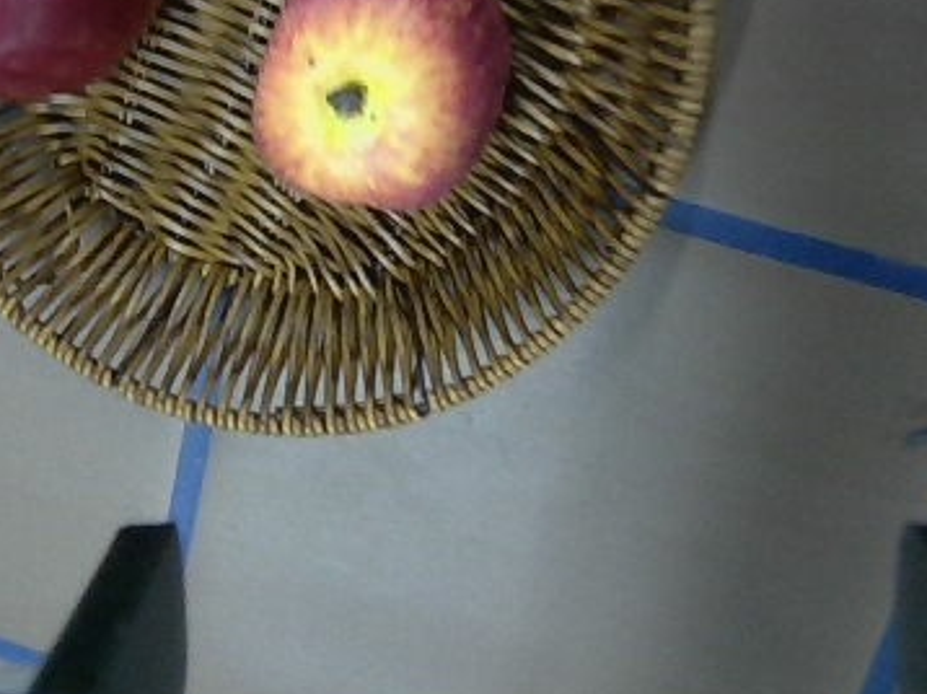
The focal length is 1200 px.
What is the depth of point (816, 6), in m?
0.34
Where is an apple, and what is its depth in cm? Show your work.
Position in the image: (389, 53)
Edge pixels: (272, 39), (498, 114)
Apparent size = √((498 − 272)² + (114 − 39)²) = 238 px
Physical size ≈ 6.0 cm
Distance from the camera = focal length × physical size ÷ apparent size = 1200 × 6.0 ÷ 238 = 30.3 cm
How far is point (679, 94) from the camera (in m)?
0.31
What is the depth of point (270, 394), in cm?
36.2
